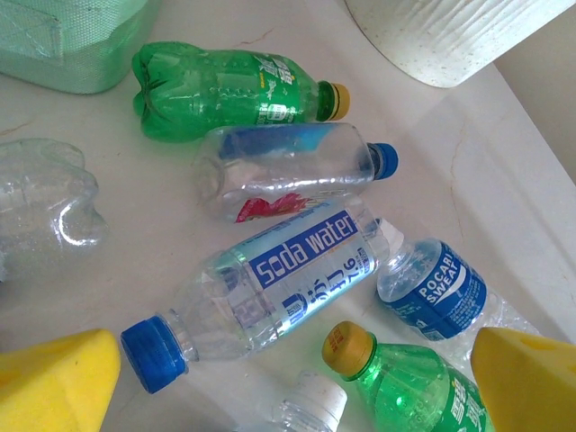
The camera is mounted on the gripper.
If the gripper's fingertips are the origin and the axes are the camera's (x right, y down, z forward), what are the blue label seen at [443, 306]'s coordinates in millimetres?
101, 25, 140

